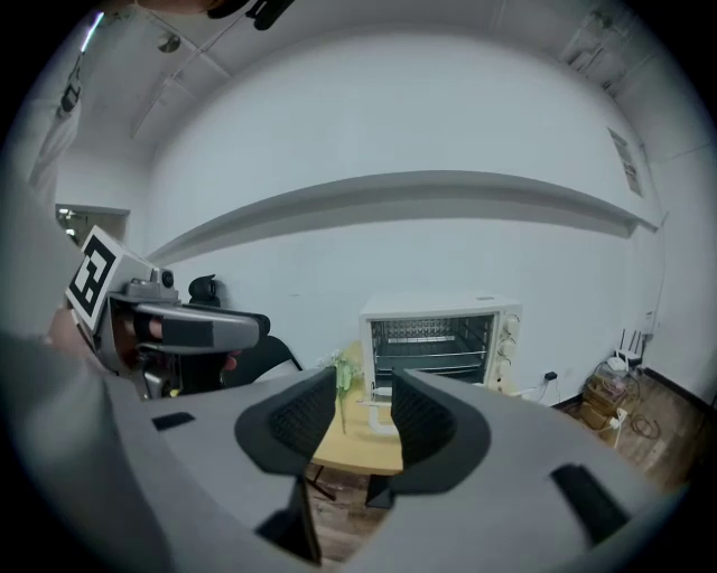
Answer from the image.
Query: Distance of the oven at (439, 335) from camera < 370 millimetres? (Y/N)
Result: N
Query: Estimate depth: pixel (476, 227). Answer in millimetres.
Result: 717
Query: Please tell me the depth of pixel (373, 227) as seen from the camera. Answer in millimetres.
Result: 800
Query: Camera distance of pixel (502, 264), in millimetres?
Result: 711
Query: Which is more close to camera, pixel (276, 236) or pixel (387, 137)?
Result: pixel (387, 137)
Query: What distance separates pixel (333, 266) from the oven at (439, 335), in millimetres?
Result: 589
